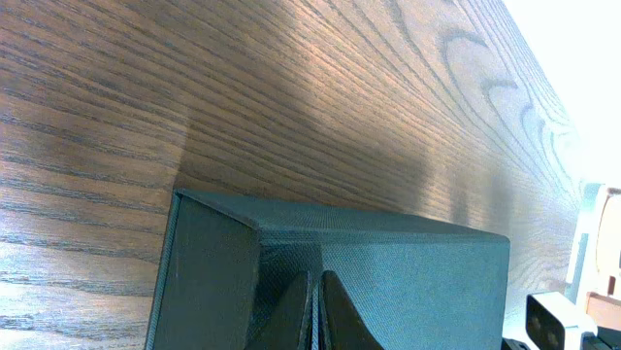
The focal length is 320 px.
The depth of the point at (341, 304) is 7.0 cm.
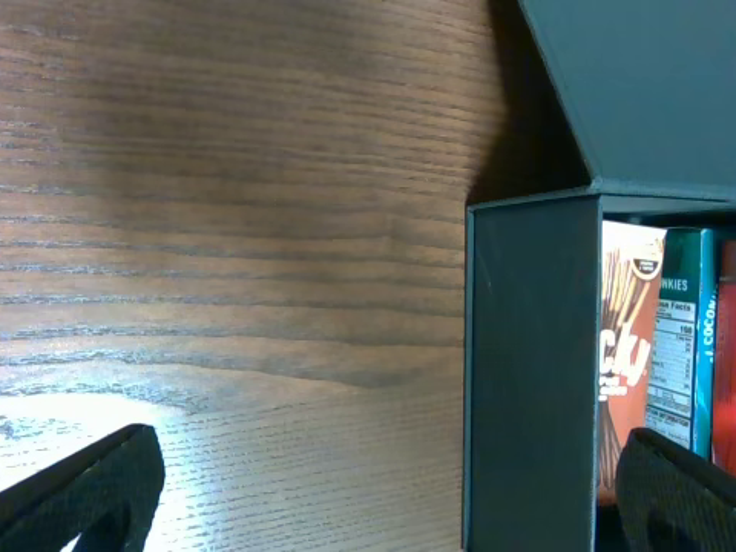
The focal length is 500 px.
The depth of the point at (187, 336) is 20.0 cm.
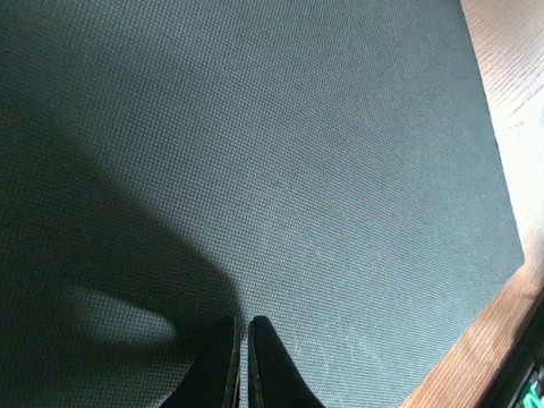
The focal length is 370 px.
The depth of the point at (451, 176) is 15.9 cm.
